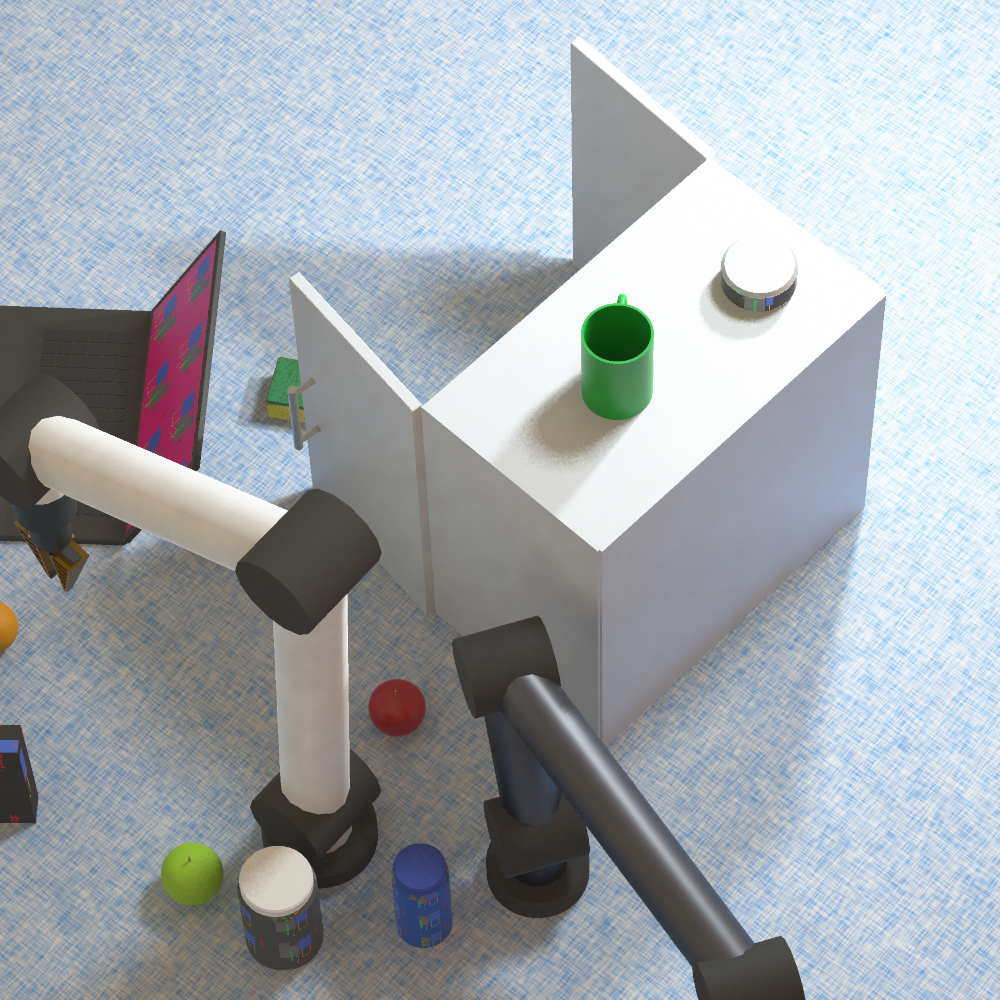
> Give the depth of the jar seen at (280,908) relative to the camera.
About 4.53 m
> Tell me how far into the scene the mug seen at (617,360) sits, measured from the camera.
About 4.53 m
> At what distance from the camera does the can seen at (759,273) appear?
About 4.55 m
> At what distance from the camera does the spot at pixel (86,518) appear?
About 4.96 m
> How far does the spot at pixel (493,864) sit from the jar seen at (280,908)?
About 0.28 m
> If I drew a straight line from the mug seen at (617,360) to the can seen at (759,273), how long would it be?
About 0.18 m
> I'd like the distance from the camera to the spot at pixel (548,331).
About 4.56 m
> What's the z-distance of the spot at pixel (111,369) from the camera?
About 5.07 m
